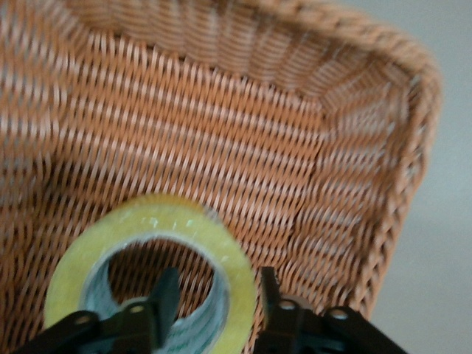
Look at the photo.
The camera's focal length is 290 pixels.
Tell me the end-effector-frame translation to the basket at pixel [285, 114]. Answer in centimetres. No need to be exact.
Right: 4 cm, then up: 10 cm, then forward: 4 cm
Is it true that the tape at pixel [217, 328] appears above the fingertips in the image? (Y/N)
N
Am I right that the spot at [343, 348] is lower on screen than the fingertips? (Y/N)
Y
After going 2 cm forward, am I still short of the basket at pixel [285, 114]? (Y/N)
Y
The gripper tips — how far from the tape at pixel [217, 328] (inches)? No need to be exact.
Roughly 1 in
